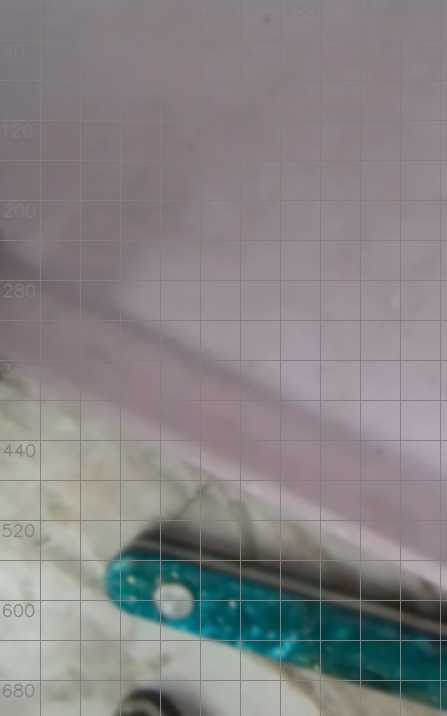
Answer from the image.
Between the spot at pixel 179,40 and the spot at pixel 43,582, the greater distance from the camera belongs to the spot at pixel 43,582.
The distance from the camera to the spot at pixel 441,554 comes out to 8.3 cm.
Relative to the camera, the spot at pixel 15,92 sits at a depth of 9.2 cm.
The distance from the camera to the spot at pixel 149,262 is 9.3 cm.
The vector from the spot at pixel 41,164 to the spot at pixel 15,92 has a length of 1.1 cm.
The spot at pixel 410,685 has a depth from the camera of 9.1 cm.
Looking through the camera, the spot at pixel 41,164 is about 9.4 cm away.
